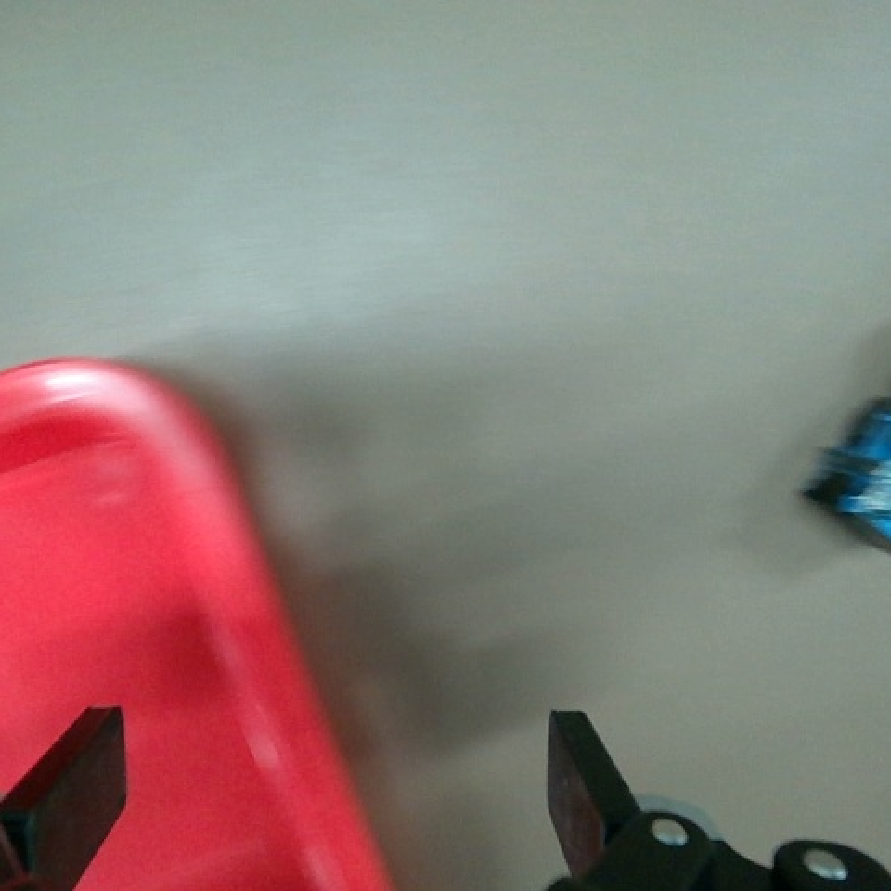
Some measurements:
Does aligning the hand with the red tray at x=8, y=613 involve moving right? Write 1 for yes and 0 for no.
0
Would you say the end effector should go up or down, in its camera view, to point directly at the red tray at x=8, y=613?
Up
